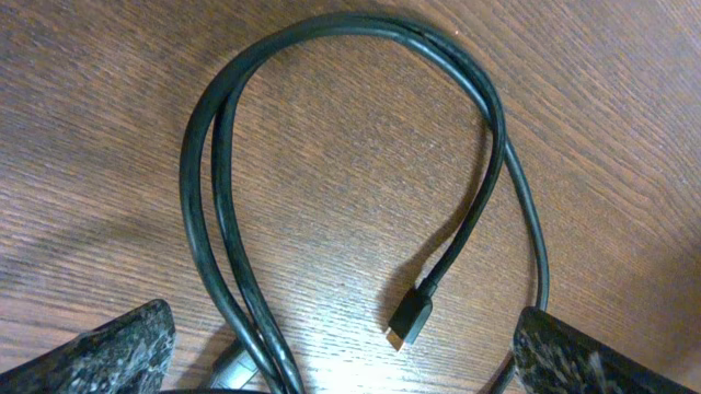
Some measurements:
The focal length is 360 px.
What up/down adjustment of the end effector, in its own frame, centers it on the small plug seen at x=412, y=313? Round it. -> Go 0.05 m down.
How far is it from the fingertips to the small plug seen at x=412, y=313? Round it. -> 0.08 m in a straight line.
